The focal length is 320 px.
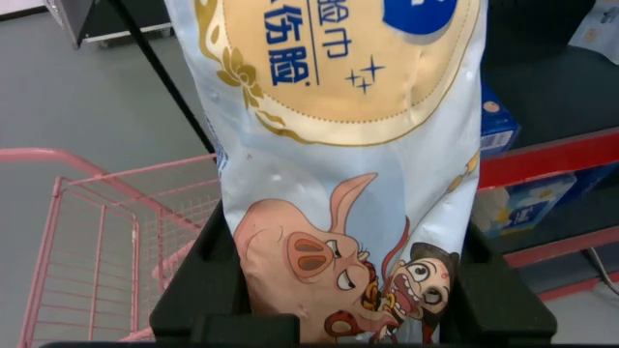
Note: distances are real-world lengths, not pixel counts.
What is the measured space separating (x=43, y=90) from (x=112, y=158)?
96.8cm

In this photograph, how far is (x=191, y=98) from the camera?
1.93 m

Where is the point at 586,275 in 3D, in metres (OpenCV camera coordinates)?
(0.910, 0.314, 1.034)

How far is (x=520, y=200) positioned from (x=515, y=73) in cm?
26.6

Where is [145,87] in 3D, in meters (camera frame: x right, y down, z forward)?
(-1.058, -0.602, 2.071)

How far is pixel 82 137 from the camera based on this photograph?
188.9cm

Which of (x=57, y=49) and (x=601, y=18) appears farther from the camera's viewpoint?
(x=57, y=49)

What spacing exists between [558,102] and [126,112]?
2142 millimetres

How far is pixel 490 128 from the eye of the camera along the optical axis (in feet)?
1.10

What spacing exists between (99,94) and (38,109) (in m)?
0.40

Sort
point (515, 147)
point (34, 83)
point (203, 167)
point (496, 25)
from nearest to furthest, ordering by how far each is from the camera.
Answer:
point (515, 147)
point (496, 25)
point (203, 167)
point (34, 83)

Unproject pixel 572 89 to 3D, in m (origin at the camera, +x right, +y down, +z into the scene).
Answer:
(0.356, -0.122, 0.426)

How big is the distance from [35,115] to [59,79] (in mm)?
334

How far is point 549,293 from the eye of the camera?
40.67 inches

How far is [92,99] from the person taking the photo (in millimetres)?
2072

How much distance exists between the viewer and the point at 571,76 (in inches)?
17.33

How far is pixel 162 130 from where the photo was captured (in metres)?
1.84

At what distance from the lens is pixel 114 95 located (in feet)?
6.77

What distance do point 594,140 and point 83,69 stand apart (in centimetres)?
280.4

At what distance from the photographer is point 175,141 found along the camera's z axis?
1779mm

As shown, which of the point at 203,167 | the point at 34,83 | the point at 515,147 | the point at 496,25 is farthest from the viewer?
the point at 34,83

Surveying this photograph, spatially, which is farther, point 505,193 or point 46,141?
point 46,141
